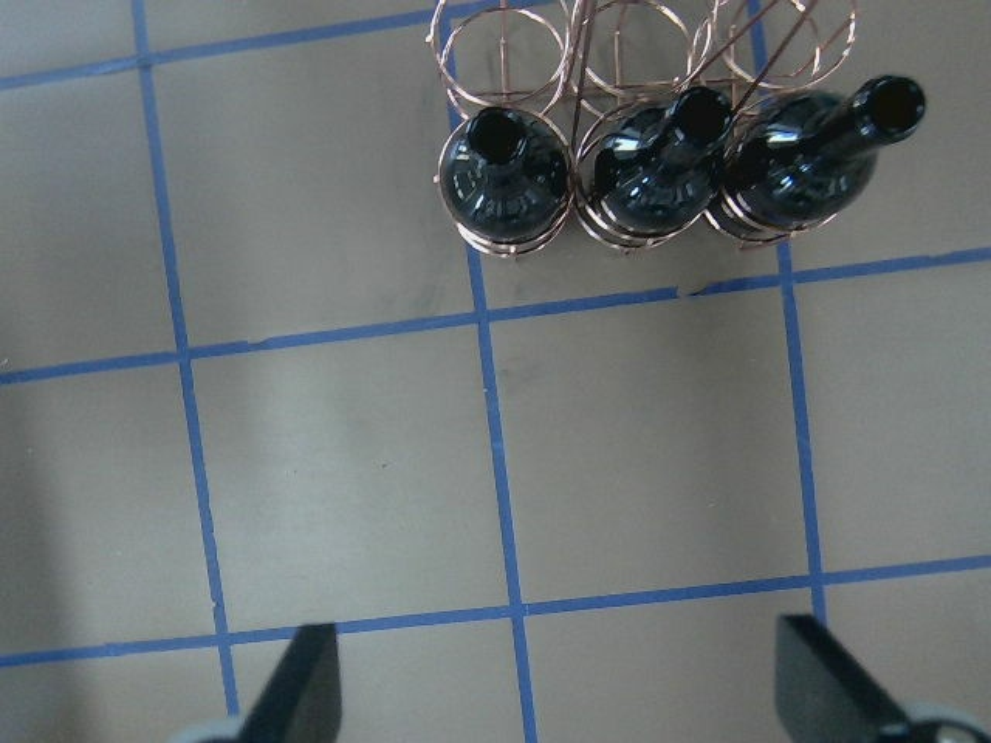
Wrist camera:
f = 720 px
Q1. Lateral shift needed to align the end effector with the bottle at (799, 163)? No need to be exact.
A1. 15cm to the right

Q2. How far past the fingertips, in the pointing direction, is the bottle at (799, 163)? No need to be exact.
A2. approx. 23cm

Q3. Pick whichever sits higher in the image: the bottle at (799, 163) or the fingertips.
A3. the bottle at (799, 163)

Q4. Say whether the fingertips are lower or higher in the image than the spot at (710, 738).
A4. higher

